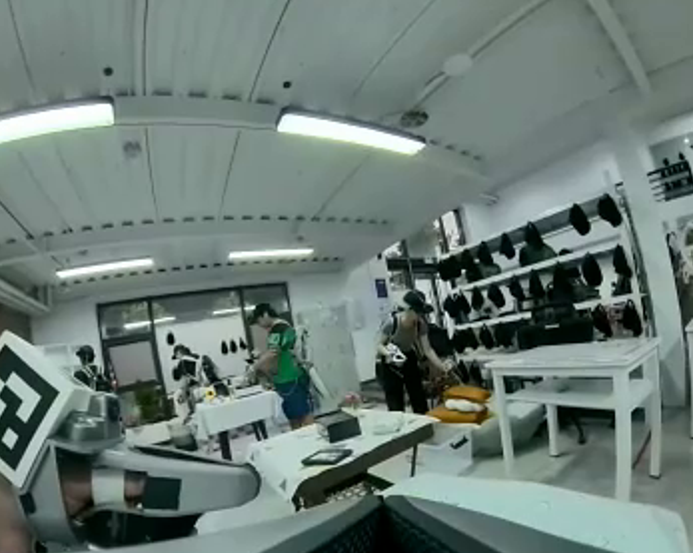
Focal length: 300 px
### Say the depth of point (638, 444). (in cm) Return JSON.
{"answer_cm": 118.5}

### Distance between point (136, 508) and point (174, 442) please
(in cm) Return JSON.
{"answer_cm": 473.7}

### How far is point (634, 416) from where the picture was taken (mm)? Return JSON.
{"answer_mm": 1558}

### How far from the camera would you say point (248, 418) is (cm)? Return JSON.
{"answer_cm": 237.2}

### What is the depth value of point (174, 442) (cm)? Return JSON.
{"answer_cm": 363.8}

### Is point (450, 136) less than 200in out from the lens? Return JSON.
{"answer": true}

